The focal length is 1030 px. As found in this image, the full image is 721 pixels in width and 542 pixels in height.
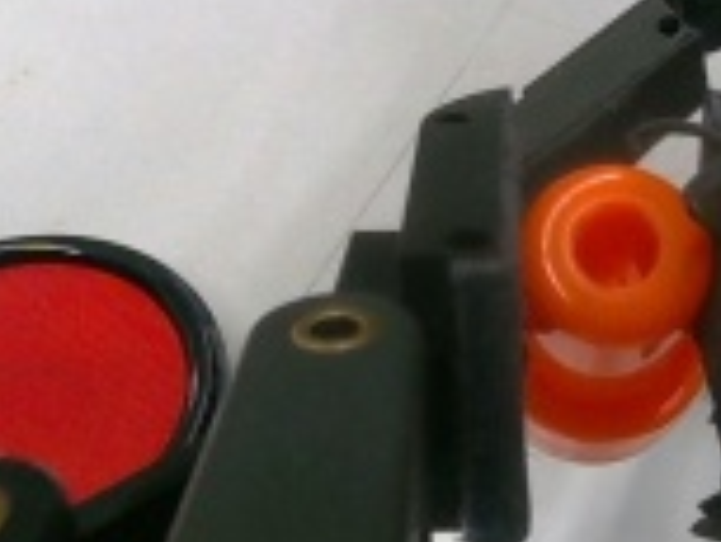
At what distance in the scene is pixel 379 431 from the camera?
0.226ft

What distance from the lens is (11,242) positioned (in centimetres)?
20.6

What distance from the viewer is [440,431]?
88mm

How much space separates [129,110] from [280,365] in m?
0.179

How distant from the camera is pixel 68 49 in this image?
0.255m

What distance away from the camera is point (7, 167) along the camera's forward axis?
234 millimetres

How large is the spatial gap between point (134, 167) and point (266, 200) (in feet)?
0.098

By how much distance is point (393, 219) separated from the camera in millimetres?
227

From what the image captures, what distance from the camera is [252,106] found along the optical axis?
0.246 meters

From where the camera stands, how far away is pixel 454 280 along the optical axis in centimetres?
8.5

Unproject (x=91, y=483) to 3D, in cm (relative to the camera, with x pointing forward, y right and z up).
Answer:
(17.9, -4.3, -3.5)

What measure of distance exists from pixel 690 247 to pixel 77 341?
12.5cm

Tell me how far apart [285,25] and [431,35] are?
36mm

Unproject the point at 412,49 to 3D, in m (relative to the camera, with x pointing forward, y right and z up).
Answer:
(0.259, 0.014, 0.055)

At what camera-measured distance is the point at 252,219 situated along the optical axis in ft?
0.743

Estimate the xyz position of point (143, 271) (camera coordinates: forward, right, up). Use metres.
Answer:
(0.203, -0.039, 0.000)
